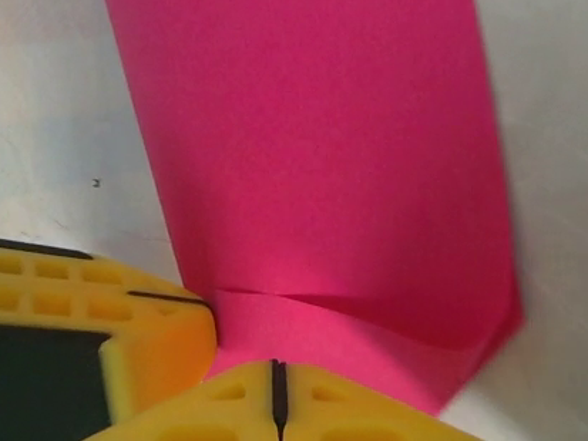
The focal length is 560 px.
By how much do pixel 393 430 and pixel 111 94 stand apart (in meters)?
0.12

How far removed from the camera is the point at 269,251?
124 mm

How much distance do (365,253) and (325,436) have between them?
41mm

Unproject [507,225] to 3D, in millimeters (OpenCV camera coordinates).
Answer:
(32, 1, 84)

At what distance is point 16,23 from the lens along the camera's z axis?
192 mm

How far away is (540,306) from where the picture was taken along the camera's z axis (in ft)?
0.28

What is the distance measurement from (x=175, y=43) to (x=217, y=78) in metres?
0.02

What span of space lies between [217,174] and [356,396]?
6.7cm

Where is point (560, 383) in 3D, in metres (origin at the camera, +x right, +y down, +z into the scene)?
(0.039, 0.024, 0.085)

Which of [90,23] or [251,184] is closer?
[251,184]

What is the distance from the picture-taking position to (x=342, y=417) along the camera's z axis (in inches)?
2.89

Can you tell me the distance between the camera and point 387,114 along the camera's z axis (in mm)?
93

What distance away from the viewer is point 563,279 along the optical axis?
0.08m

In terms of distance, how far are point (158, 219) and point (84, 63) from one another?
0.177 ft

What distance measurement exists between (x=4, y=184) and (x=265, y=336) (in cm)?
17.3

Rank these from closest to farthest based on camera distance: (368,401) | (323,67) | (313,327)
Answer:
(368,401) < (323,67) < (313,327)

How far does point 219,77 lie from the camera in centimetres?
12.0

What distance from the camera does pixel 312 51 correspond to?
0.328 feet

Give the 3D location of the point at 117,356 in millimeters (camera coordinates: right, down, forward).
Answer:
(-35, 27, 112)

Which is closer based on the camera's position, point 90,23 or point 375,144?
point 375,144

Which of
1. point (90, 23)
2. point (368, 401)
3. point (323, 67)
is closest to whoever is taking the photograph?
point (368, 401)

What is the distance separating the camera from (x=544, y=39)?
73mm

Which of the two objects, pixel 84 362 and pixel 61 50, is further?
pixel 61 50
